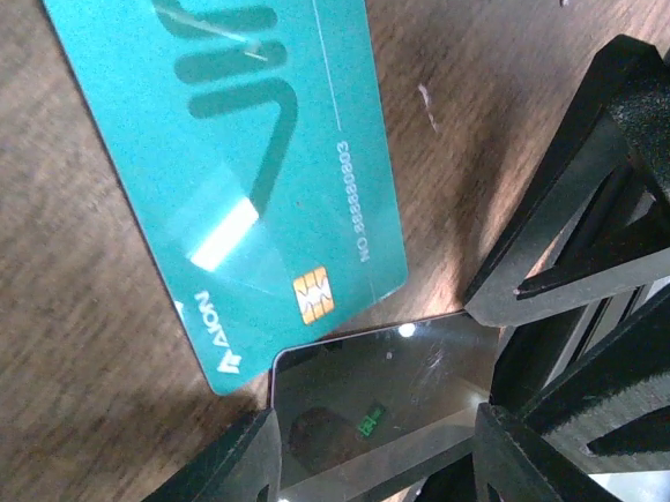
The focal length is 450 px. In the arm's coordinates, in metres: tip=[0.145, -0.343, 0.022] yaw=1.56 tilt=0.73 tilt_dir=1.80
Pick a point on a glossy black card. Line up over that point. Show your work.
Glossy black card: at (371, 392)
Going straight down, the gripper lands at: (330, 402)
Offset right in the image ≈ 0.013 m
Offset up in the image ≈ -0.002 m
Image right, in the arm's axes = (cos(yaw), sin(yaw)) = (cos(1.56), sin(1.56)) = (0.011, 1.000)
Image up, in the arm's axes = (-sin(yaw), cos(yaw)) = (-1.000, 0.011)
Move = offset right × image right + offset up × image up = 0.013 × (0.011, 1.000) + (-0.002) × (-1.000, 0.011) = (0.002, 0.013) m
Target = tip + move = (0.145, -0.343) + (0.002, 0.013) = (0.147, -0.330) m
Length of the move = √(0.002² + 0.013²) = 0.013 m
Lined up before the move (within 0.02 m)? 0.013 < 0.02, so yes
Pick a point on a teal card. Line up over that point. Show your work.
Teal card: at (243, 152)
Going straight down, the gripper lands at: (330, 402)
Offset right in the image ≈ -0.018 m
Offset up in the image ≈ 0.058 m
Image right, in the arm's axes = (cos(yaw), sin(yaw)) = (cos(1.56), sin(1.56)) = (0.011, 1.000)
Image up, in the arm's axes = (-sin(yaw), cos(yaw)) = (-1.000, 0.011)
Move = offset right × image right + offset up × image up = -0.018 × (0.011, 1.000) + 0.058 × (-1.000, 0.011) = (-0.058, -0.017) m
Target = tip + move = (0.145, -0.343) + (-0.058, -0.017) = (0.087, -0.360) m
Length of the move = √((-0.058)² + (-0.017)²) = 0.060 m
Lined up before the move (within 0.02 m)? 0.060 ≥ 0.02, so no
